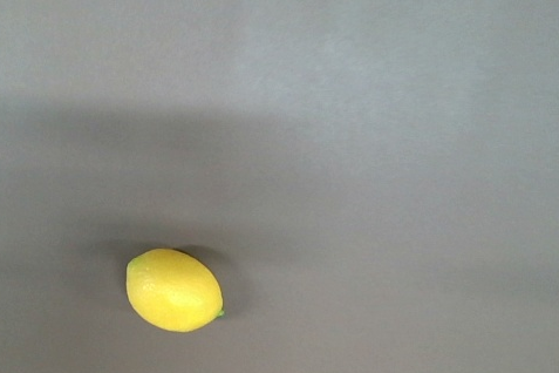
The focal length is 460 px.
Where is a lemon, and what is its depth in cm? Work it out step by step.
Location: (172, 287)
Edge pixels: (127, 290), (219, 290)
Span in the image = 219 - 127 = 92 px
Actual span ≈ 7.3 cm
Depth = focal length × actual span / span in the image = 460 × 7.3 / 92 = 36.5 cm
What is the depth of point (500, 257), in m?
0.377
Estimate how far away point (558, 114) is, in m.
0.342
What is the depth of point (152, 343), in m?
0.414
